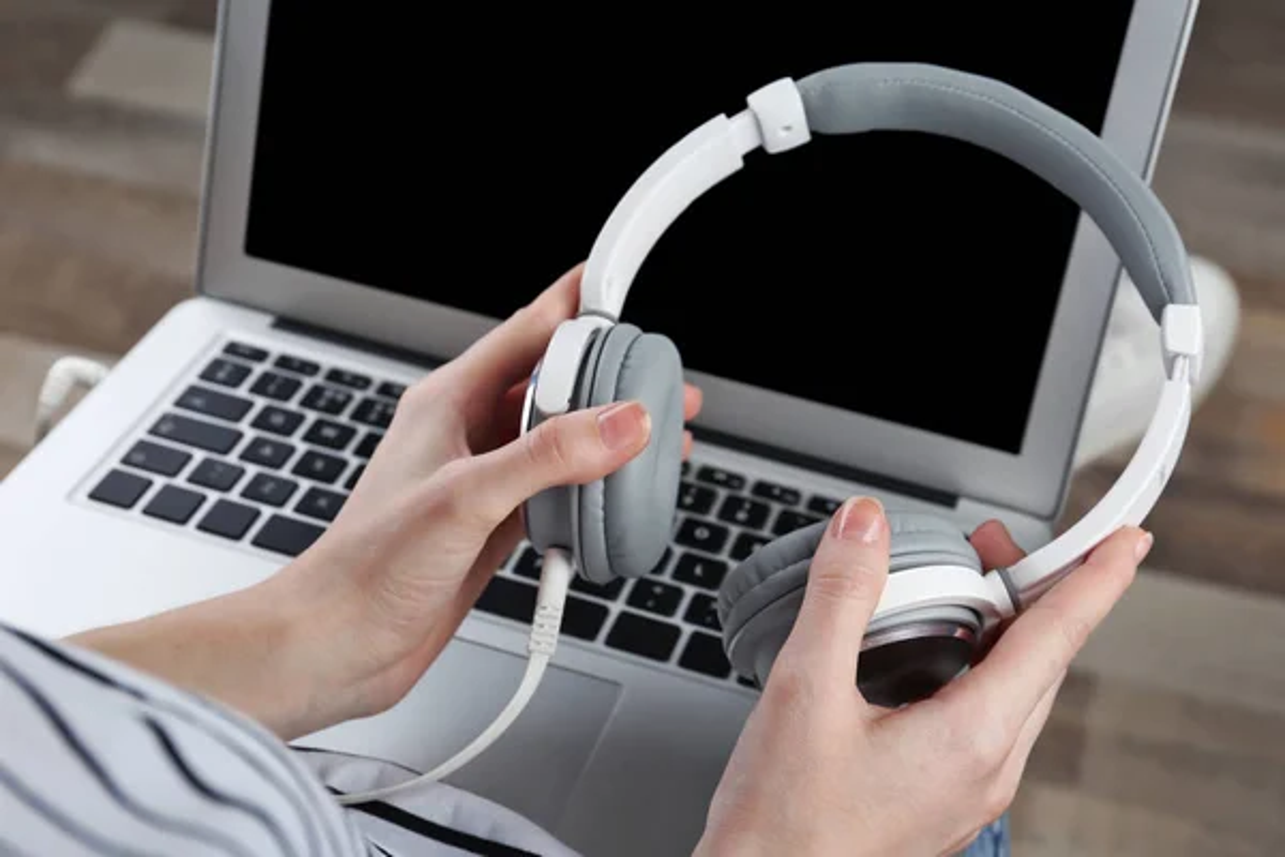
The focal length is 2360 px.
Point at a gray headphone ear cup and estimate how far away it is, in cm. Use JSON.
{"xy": [645, 478], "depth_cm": 66.9}
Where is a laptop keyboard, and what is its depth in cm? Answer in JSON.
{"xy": [320, 450], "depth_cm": 84.9}
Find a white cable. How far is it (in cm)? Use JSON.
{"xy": [525, 688], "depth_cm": 67.3}
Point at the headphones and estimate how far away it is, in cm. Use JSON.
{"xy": [921, 540], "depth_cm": 64.9}
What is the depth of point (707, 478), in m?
0.85
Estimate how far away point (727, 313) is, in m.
0.84
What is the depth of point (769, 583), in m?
0.65
